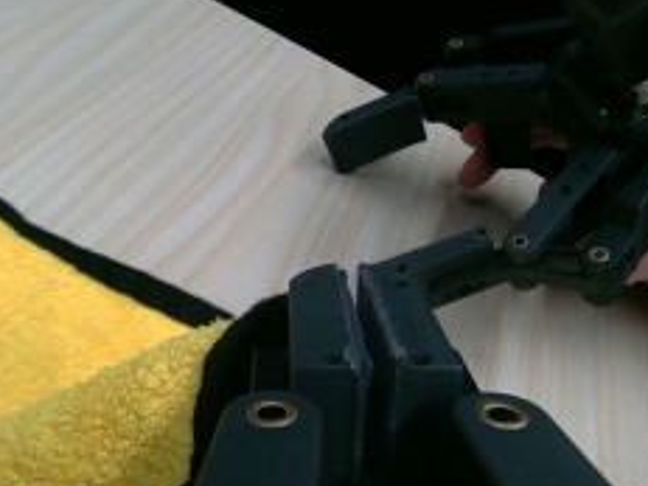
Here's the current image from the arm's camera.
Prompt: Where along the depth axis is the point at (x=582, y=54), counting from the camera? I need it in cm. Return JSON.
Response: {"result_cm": 21.7}

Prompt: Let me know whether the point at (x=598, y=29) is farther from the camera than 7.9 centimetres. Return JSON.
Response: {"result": true}

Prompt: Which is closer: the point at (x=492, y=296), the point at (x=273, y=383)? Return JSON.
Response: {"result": "point at (x=273, y=383)"}

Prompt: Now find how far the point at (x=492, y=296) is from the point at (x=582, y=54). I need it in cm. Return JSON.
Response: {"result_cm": 9.2}

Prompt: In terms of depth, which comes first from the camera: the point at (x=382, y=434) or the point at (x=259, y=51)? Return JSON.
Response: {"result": "point at (x=382, y=434)"}

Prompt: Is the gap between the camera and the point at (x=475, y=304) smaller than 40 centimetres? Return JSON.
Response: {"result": true}

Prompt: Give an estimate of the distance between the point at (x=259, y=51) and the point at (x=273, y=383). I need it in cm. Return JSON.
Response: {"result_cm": 26.2}

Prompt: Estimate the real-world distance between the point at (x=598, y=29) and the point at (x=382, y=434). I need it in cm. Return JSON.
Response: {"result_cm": 15.3}

